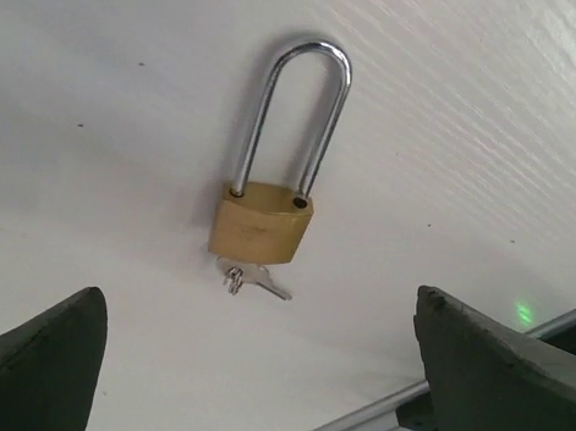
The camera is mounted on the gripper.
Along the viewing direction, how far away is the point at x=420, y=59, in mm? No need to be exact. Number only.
145
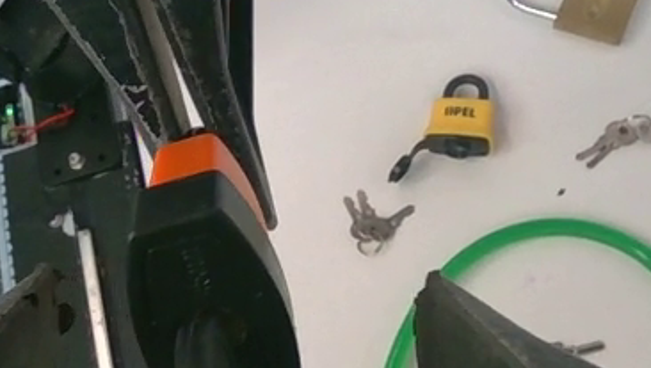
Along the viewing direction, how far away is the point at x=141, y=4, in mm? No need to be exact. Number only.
149
